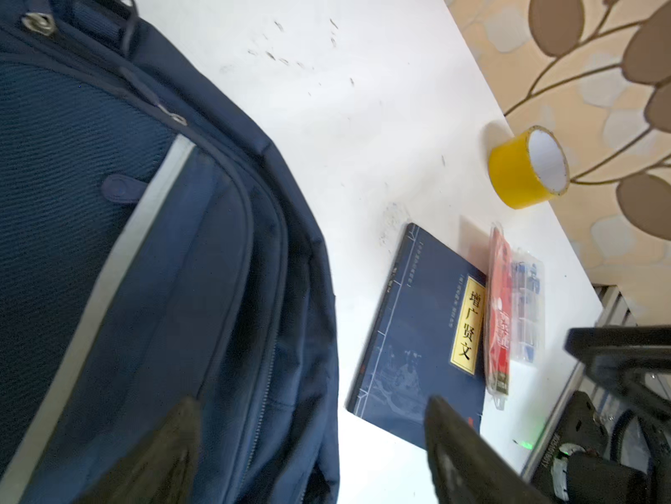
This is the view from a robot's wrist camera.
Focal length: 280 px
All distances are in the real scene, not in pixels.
<question>Point column 165, row 486 from point column 581, row 54, distance? No need to be exact.</question>
<answer>60 centimeters</answer>
<question>distance from camera to point column 454, row 107? No need to be exact.</question>
<answer>39 centimeters</answer>
<question>Does point column 37, row 156 lie farther from the camera than point column 599, row 311? Return a boolean.</question>
<answer>false</answer>
<question>Tell me whether point column 451, row 26 is closer to the camera than point column 236, row 211. Return a boolean.</question>
<answer>false</answer>
<question>Measure how far point column 451, row 26 and point column 599, row 311 are from each other. No need to be exact.</question>
<answer>45 centimeters</answer>
<question>Find the depth of point column 165, row 486. No need to be exact.</question>
<answer>7 centimeters</answer>
